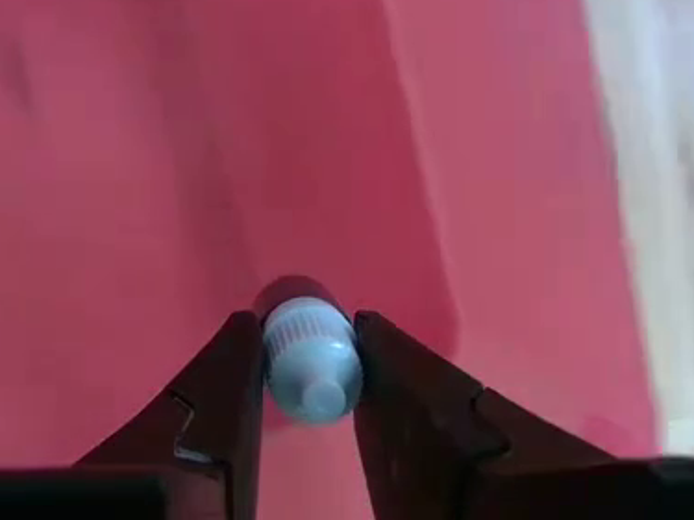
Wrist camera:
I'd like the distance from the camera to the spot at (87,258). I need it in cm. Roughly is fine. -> Its depth is about 16 cm.
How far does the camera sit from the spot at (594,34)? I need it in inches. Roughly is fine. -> Its depth is about 7 in.
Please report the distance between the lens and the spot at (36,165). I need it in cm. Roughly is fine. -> Its depth is about 15 cm.
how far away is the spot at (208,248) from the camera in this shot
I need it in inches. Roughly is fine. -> It's about 6 in away.
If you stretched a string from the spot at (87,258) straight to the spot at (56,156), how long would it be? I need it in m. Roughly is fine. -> Around 0.03 m.
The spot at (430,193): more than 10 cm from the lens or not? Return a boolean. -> True
